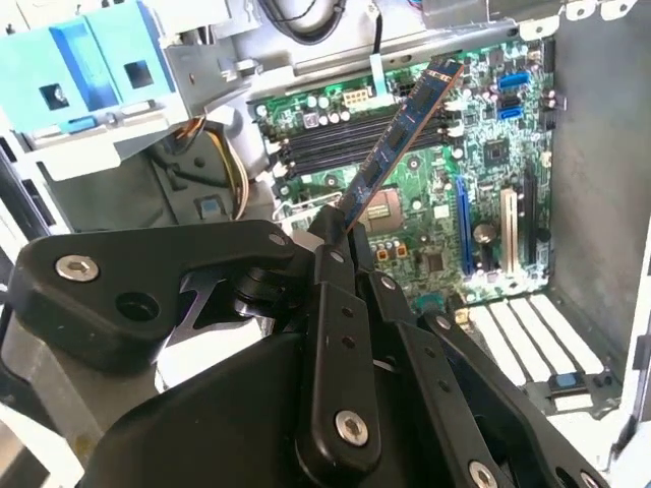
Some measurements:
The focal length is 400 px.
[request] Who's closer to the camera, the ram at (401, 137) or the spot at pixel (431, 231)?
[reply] The ram at (401, 137)
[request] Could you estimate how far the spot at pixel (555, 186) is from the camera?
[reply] 36.3 cm
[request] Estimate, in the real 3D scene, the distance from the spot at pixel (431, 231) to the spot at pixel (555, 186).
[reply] 11.7 cm
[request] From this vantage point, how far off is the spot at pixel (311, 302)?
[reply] 9.5 cm
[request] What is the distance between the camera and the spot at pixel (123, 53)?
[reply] 17.9 cm
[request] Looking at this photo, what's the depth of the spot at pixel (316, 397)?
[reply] 6.5 cm
